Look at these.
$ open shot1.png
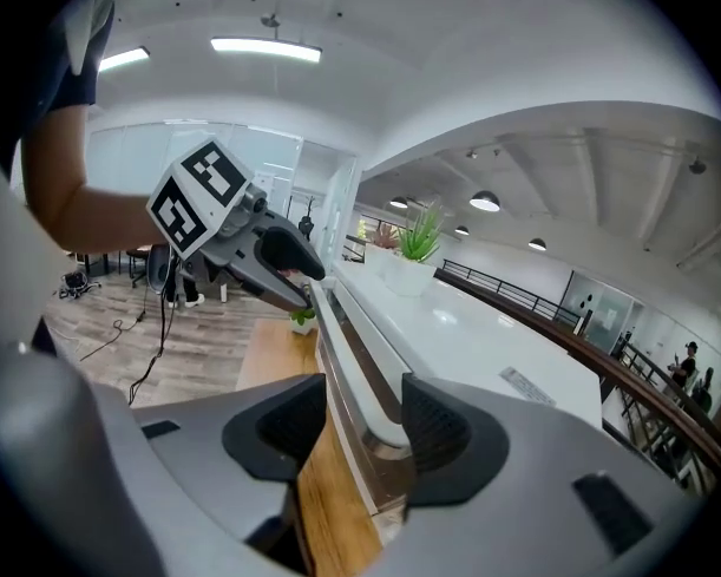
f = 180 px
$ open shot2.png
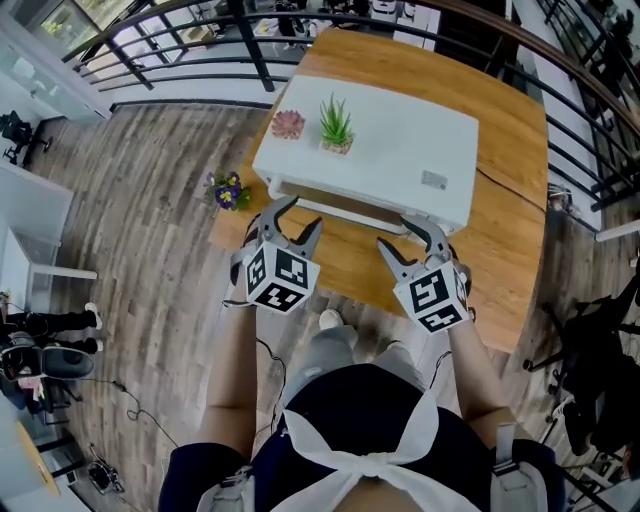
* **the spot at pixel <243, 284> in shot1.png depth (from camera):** 0.16 m
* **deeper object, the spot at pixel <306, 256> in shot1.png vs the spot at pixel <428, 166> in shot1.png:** the spot at pixel <428, 166> in shot1.png
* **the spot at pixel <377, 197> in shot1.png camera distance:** 4.93 m
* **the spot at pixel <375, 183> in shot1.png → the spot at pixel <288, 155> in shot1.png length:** 3.23 m
